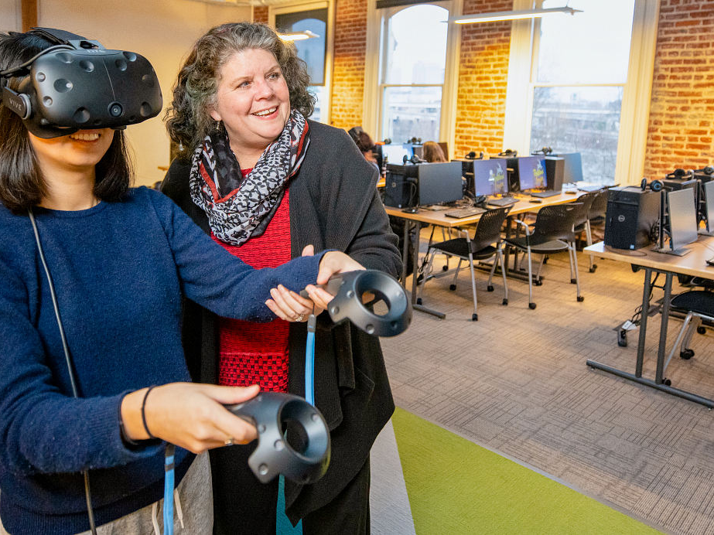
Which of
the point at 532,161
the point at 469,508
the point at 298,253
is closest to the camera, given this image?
the point at 298,253

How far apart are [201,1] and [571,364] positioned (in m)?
9.59

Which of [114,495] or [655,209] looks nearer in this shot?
[114,495]

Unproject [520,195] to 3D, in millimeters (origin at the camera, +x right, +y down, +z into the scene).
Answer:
(1649, -722, 6178)

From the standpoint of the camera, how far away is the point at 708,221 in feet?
14.0

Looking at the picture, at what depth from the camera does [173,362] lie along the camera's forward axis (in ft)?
3.10

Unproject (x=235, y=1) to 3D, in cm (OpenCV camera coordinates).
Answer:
(-202, -445, 1035)

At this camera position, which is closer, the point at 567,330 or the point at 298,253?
the point at 298,253

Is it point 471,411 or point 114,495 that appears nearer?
point 114,495

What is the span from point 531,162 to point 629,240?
2818 millimetres

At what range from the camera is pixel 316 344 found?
1282mm

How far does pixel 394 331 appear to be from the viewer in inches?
31.2

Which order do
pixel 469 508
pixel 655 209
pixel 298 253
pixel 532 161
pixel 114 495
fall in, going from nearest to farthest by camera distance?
pixel 114 495 → pixel 298 253 → pixel 469 508 → pixel 655 209 → pixel 532 161

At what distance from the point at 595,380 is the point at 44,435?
3480 millimetres

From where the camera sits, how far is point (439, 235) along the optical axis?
7.80 m

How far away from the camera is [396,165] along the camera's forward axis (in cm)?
506

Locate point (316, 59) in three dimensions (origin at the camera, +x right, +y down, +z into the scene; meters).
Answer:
(-0.68, -3.45, 10.23)

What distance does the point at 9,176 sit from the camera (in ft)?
2.70

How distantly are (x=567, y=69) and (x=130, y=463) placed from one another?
747 cm

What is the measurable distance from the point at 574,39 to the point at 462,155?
1.99 metres

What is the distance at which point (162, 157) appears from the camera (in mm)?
10875

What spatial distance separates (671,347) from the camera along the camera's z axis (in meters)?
4.23

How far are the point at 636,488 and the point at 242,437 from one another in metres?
2.46
